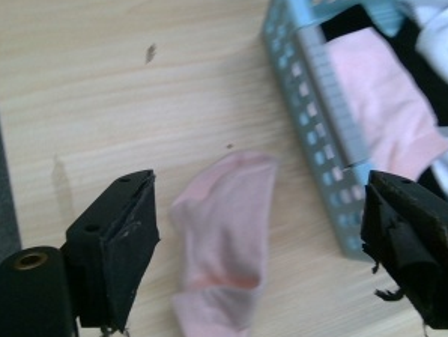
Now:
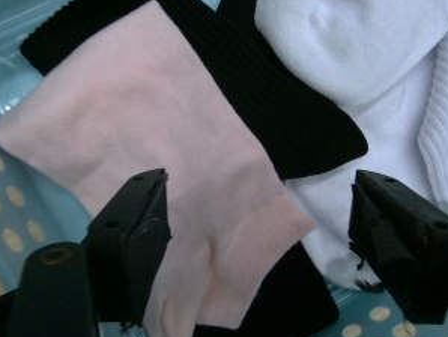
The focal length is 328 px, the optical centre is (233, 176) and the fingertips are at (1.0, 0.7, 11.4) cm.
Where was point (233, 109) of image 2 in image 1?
[407, 83]
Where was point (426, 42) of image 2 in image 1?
out of view
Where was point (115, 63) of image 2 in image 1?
[351, 49]
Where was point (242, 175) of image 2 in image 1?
[413, 113]
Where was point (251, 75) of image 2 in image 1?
[415, 70]
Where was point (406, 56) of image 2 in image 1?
out of view
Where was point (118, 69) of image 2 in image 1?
[352, 52]
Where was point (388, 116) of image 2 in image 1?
out of view
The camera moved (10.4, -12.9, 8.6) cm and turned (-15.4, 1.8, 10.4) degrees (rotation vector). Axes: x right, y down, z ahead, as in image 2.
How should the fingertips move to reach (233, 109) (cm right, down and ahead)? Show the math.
Same point in image 1: (407, 83)
Lens distortion: small
Corrected for the turn = (407, 83) rotated by (15.4, -1.8, -10.4) degrees = (386, -55)
Shift in y = -55 − 109 = -164 px
Pixels from centre = -55 − 176 = -231 px
Depth = (focal length × move down − pixels from centre × move ahead) ÷ shift = (328 × (-12.9) − (-231) × 8.6) ÷ (-164) = (-4231.2 − (-1986.6)) ÷ (-164) = -2244.6 ÷ (-164) = 13.7 cm
Right of the camera = (x − centre x) × depth ÷ focal length = (233 − 233) × 13.7 ÷ 328 = 0.0 cm
Down from the camera = (y − centre y) × depth ÷ focal length = (109 − 176) × 13.7 ÷ 328 = -2.8 cm
Offset = (right, down, depth) − fingertips = (0.0, -2.8, 13.7) − (1.0, 0.7, 11.4) = (-1.0, -3.5, 2.3) cm
Between the fingers? no
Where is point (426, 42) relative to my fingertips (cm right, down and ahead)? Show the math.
Same point in image 1: out of view, so can't triangulate
Depth by eye ≈ 14.1 cm
Right of the camera = (x − centre x) × depth ÷ focal length = (426 − 233) × 14.1 ÷ 328 = 8.3 cm
Down from the camera = (y − centre y) × depth ÷ focal length = (42 − 176) × 14.1 ÷ 328 = -5.8 cm
Offset = (right, down, depth) − fingertips = (8.3, -5.8, 14.1) − (1.0, 0.7, 11.4) = (7.3, -6.5, 2.7) cm
Between the fingers? no
